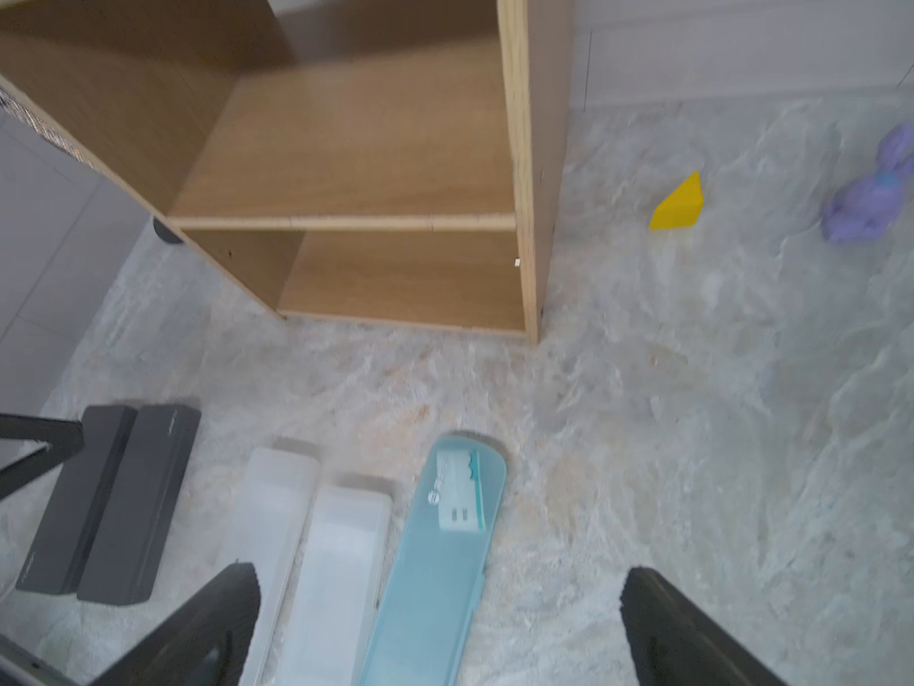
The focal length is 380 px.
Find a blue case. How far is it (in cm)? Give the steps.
Location: (437, 573)
Edge pixels: (396, 556), (483, 582)
Size in the image = sqrt((483 - 396)**2 + (582 - 556)**2) = 91 px
True size ~ 8.2 cm
Depth = focal length * true size / size in the image = 380 * 8.2 / 91 = 34.2 cm
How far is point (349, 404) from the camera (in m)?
0.43
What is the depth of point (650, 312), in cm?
38.1
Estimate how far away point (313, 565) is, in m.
0.37
